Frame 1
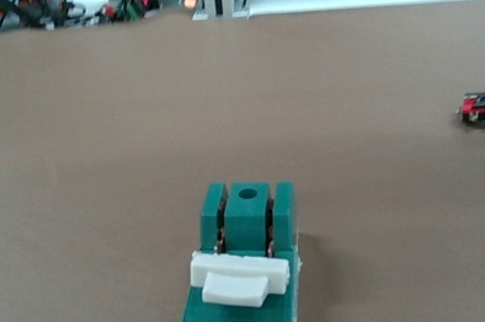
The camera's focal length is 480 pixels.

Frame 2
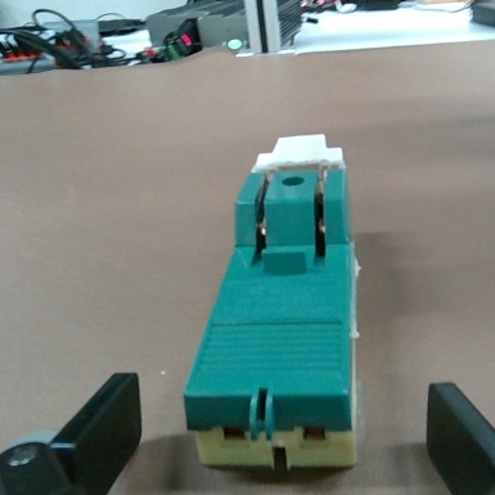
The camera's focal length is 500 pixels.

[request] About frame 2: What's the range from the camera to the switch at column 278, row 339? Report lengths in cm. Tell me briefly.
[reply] Maybe 13.9 cm.
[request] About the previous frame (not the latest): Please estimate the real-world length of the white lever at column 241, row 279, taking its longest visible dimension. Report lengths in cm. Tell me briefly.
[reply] Probably 3.7 cm.
